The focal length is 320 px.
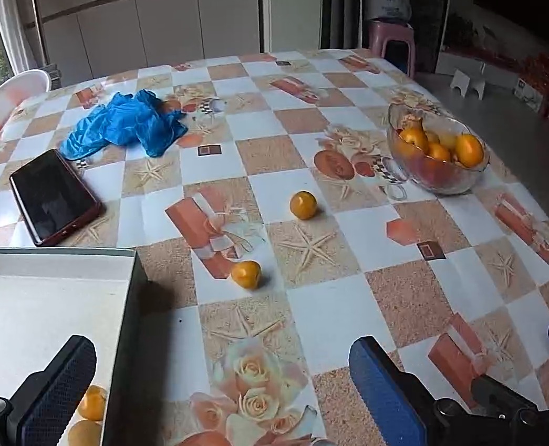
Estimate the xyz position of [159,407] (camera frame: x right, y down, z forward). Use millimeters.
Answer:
(-67, 113, 165)

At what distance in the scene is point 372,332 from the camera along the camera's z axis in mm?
210

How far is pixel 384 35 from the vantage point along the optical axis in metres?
1.451

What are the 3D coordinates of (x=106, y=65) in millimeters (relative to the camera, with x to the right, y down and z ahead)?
(-791, -802, 1311)

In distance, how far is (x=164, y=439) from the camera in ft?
0.499

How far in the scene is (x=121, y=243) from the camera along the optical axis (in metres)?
0.252

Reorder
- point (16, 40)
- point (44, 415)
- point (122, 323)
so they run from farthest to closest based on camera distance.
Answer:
point (16, 40)
point (122, 323)
point (44, 415)

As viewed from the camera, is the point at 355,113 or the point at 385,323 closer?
the point at 385,323

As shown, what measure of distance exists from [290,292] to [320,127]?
0.780 feet

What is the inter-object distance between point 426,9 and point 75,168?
2360 mm

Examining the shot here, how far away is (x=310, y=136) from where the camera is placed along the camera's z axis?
375 millimetres

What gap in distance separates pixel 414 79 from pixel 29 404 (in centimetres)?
250.5

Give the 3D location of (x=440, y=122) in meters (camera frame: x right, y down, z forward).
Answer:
(0.209, -0.125, 0.352)

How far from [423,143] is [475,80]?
2470 millimetres

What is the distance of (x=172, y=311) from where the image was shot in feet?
0.697

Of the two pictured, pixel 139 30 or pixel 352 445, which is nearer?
pixel 352 445

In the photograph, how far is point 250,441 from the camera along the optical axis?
15.7 centimetres

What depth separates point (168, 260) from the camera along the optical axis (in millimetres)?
243

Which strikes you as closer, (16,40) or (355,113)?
(355,113)

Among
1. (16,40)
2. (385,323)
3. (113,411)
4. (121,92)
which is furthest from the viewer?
(16,40)

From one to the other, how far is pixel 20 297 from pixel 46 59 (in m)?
1.457

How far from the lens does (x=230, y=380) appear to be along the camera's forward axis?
0.599 ft

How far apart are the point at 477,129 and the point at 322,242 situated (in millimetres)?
1976
